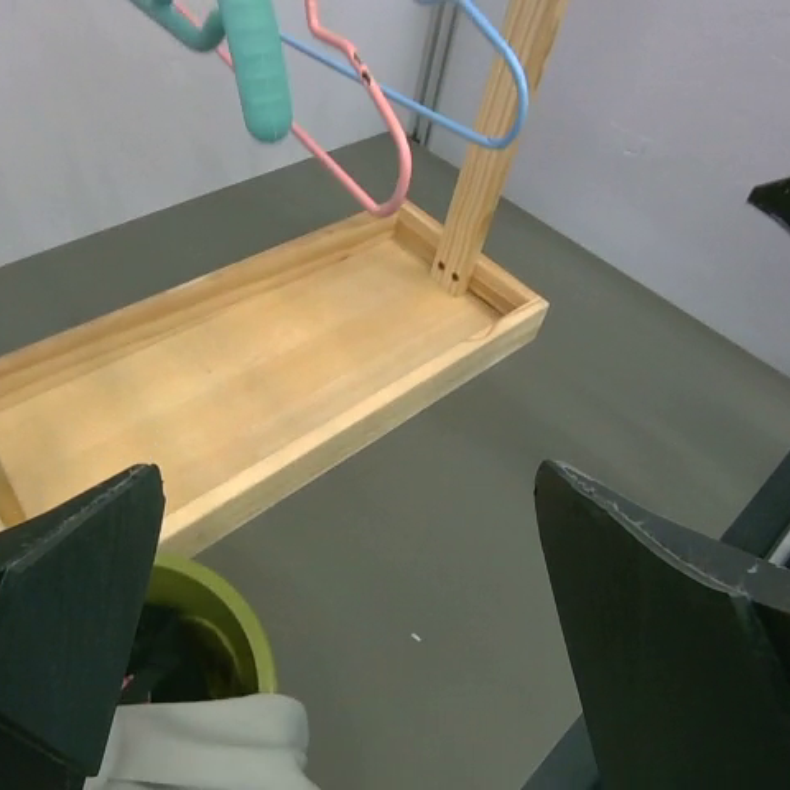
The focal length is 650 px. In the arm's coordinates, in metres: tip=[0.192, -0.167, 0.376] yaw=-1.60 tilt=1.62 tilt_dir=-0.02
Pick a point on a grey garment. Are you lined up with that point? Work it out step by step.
Grey garment: pixel (247, 741)
Where the gripper would land if lowered vertically: (304, 727)
Offset right in the image ≈ -0.024 m
Offset up in the image ≈ -0.011 m
Image right, in the arm's axes = (cos(yaw), sin(yaw)) = (cos(-1.60), sin(-1.60)) = (-0.029, -1.000)
Image up, in the arm's axes = (-sin(yaw), cos(yaw)) = (1.000, -0.029)
Move = offset right × image right + offset up × image up = -0.024 × (-0.029, -1.000) + (-0.011) × (1.000, -0.029) = (-0.010, 0.024) m
New position = tip + move = (0.192, -0.167) + (-0.010, 0.024) = (0.182, -0.143) m
Length of the move = √((-0.010)² + 0.024²) = 0.026 m
Lined up (within 0.02 m)? 0.026 ≥ 0.02, so no
